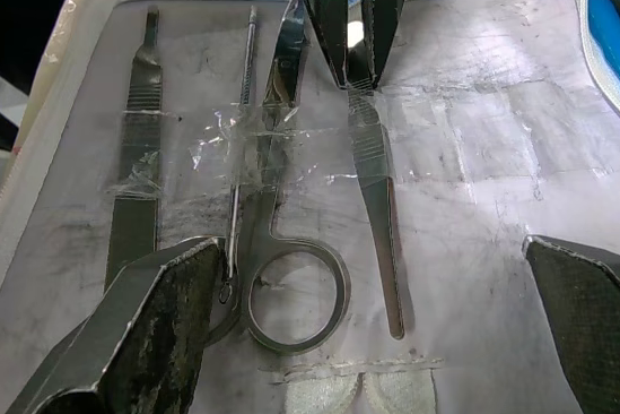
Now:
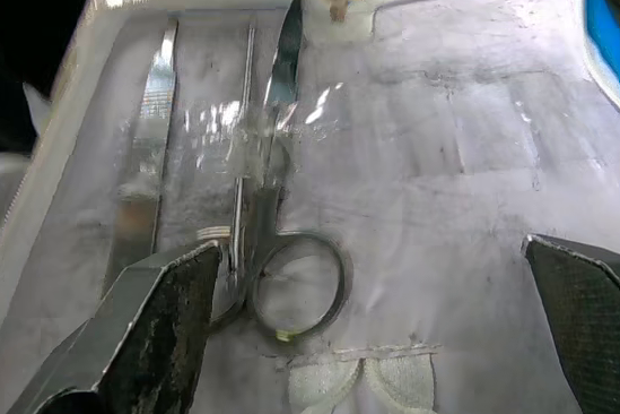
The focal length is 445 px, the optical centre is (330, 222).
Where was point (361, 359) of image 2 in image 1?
[361, 373]
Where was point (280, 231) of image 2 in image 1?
[278, 237]
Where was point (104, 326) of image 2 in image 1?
on the gripper
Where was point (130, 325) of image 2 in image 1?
on the gripper
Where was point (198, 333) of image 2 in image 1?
on the gripper
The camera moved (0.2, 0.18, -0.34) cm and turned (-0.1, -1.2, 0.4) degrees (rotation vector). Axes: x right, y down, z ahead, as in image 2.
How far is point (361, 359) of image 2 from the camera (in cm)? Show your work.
Match in image 1: (361, 373)
Lens distortion: small
Without the rotation = (361, 373) rotated by (0.1, 1.2, -0.4) degrees = (371, 372)
Shift in y = 372 − 359 = 13 px
Pixels from centre = 372 − 222 = 150 px
Depth = (focal length × move down − pixels from centre × move ahead) / shift = (445 × 0.18 − 150 × (-0.34)) / 13 = (80.1 − (-51)) / 13 = 131.1 / 13 = 10.1 cm
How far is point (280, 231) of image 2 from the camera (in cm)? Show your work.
Match in image 1: (278, 237)
Lens distortion: small
Without the rotation = (278, 237) rotated by (0.1, 1.2, -0.4) degrees = (288, 237)
Shift in x = 288 − 280 = 8 px, too small to triangulate
Depth ≈ 11.6 cm
